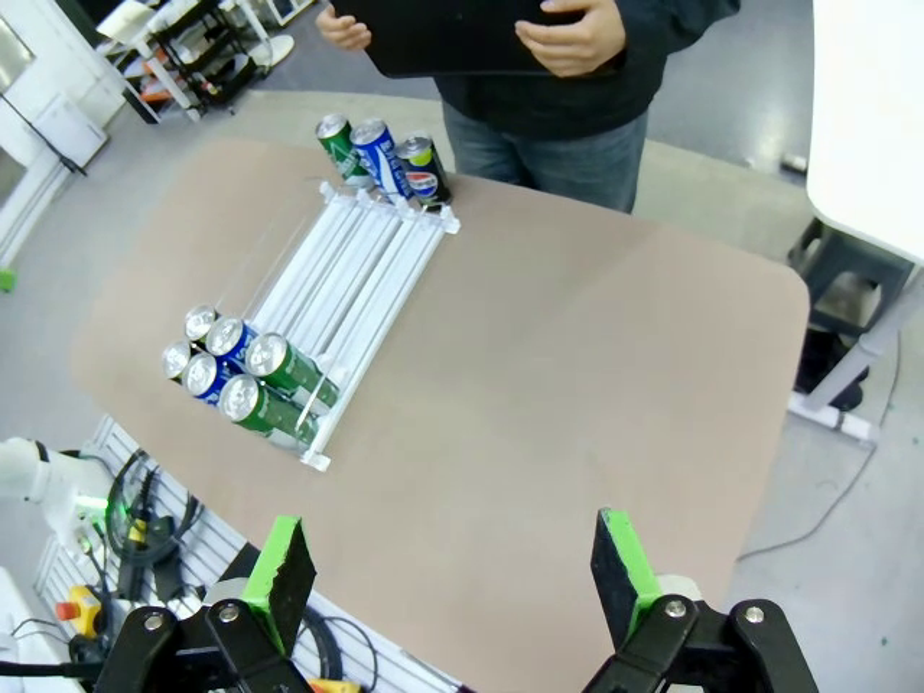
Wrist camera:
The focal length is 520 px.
[request] If a vertical line is drawn on the image halfway between the blue can seen at 207,374 and the Pepsi can seen at 425,173, is the Pepsi can seen at 425,173 to its left or right?
[reply] right
[request] In a coordinate system for this image where y increases upward, would the Pepsi can seen at 425,173 get a lower y value than the blue can seen at 207,374?
[reply] no
[request] If the blue can seen at 207,374 were moved to the other side of the Pepsi can seen at 425,173, which way would it travel in the picture, left or right?
[reply] right
